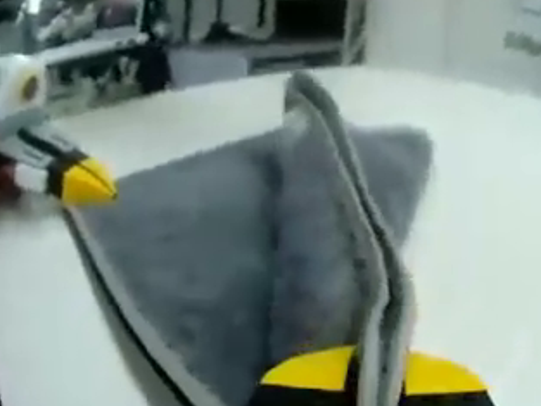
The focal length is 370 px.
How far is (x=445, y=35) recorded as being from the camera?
7.362 feet

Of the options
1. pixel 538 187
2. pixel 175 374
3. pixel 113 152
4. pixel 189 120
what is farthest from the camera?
pixel 189 120

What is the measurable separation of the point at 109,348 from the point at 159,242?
9.4cm

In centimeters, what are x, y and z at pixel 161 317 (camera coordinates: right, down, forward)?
(-6.2, 6.2, 19.0)

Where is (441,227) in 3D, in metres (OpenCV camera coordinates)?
(0.133, 0.020, 0.266)

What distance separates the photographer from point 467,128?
499 millimetres

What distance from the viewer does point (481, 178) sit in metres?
0.34

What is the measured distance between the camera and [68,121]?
0.64 m

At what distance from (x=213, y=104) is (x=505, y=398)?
63.8 cm

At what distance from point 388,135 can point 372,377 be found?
377 millimetres

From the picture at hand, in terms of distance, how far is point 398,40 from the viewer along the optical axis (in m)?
2.52

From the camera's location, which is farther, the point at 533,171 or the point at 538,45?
the point at 538,45

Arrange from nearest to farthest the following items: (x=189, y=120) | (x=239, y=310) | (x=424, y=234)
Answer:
(x=239, y=310), (x=424, y=234), (x=189, y=120)

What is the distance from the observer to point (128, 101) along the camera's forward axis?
75.8 centimetres

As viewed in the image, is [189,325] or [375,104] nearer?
[189,325]

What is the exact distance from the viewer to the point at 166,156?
1.415 feet

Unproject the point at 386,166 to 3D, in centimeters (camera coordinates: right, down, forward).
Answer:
(11.3, -3.5, 34.5)

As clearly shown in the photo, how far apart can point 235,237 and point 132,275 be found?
79 mm

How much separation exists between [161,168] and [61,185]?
114mm

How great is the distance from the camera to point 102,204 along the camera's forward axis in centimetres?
31.5

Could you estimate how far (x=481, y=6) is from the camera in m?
1.96

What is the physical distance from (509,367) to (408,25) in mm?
2824

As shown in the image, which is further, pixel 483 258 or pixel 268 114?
pixel 268 114
